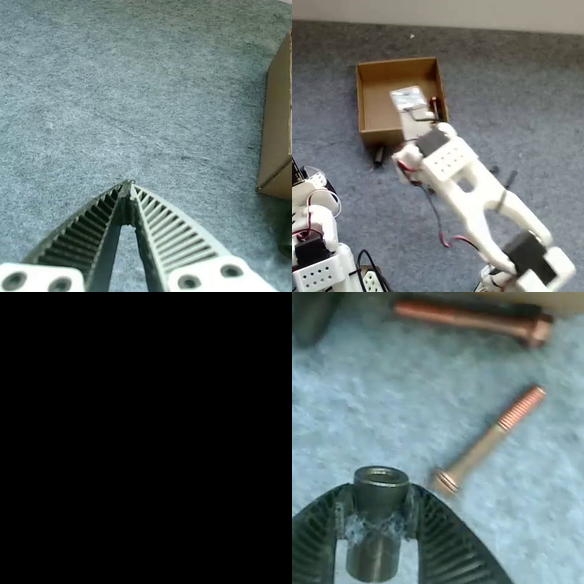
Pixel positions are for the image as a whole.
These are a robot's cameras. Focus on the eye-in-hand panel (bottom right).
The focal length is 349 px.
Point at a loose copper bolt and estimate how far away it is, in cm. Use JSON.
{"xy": [488, 439], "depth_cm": 17.9}
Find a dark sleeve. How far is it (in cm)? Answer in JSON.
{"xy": [379, 481], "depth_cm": 11.3}
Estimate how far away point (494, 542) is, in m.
0.198
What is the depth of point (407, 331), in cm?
18.1
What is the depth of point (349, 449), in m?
0.195
